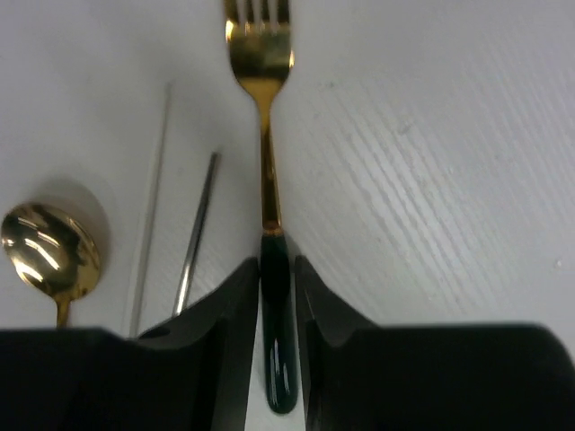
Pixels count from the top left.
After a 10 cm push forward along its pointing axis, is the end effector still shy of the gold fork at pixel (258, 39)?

No.

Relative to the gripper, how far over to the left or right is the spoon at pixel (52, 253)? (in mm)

Left: 91 mm.

